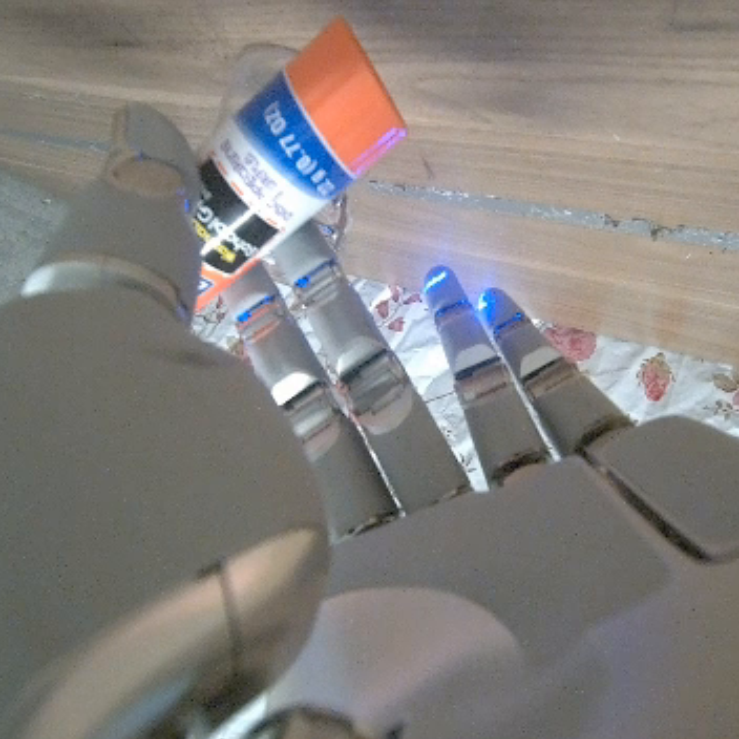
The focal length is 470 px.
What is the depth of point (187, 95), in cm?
29.2
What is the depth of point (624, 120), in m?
0.19
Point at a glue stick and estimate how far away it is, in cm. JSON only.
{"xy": [303, 137], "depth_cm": 10.2}
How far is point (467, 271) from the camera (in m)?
0.45
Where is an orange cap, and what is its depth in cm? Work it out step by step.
Location: (341, 91)
Opposite edges: (312, 118), (378, 76)
Size in the image = √((378 - 312)² + (118 - 76)²) = 78 px
Actual size ≈ 1.6 cm
Distance = focal length · actual size / size in the image = 470 · 1.6 / 78 = 9.6 cm
